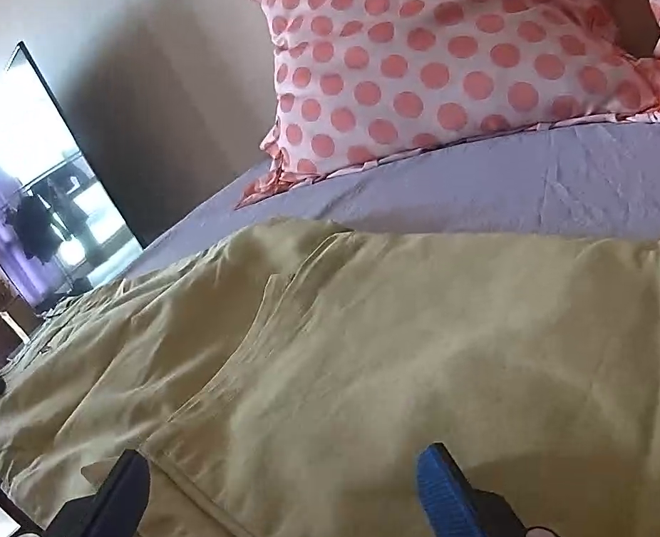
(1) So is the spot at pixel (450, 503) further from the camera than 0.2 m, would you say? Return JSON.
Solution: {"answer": false}
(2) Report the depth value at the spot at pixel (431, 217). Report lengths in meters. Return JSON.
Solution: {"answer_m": 0.30}
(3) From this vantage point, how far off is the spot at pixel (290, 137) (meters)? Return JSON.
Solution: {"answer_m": 0.49}
